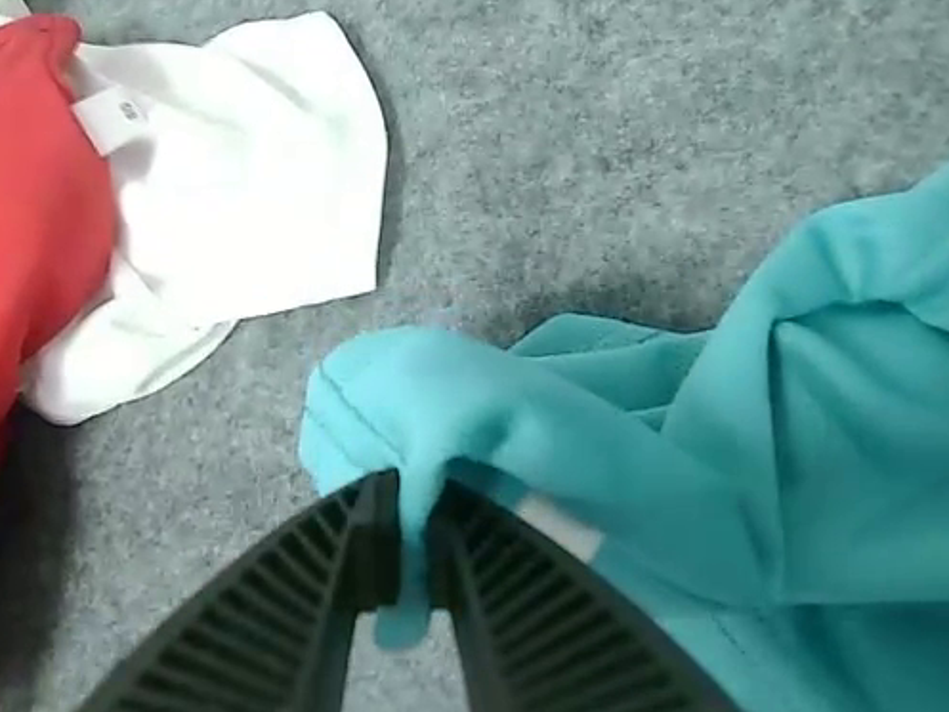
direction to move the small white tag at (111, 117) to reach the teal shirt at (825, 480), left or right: right
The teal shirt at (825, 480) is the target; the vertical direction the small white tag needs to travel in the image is down.
